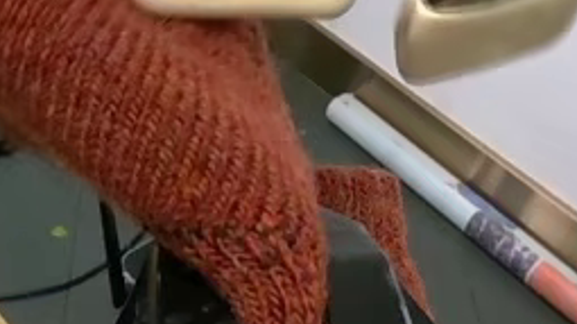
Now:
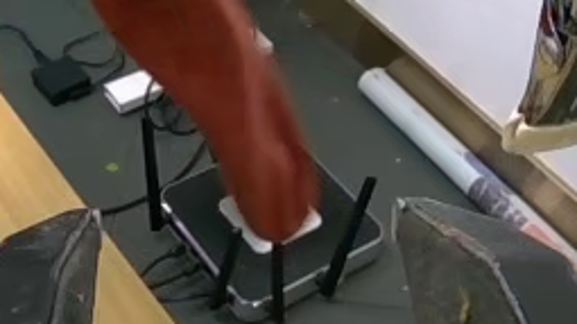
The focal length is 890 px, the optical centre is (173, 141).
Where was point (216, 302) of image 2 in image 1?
out of view
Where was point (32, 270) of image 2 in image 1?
on the gripper
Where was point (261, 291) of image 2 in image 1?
out of view
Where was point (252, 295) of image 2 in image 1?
out of view
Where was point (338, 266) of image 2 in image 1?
out of view
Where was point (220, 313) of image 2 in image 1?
out of view
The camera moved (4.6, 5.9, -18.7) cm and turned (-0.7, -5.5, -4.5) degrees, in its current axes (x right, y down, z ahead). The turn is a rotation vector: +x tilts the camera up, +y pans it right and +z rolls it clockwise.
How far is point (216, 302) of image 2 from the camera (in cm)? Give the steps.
Match in image 1: out of view, so can't triangulate
Depth ≈ 112.9 cm
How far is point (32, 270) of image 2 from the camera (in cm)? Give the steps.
Match in image 1: it moves with the camera, so can't triangulate
Depth ≈ 8.2 cm
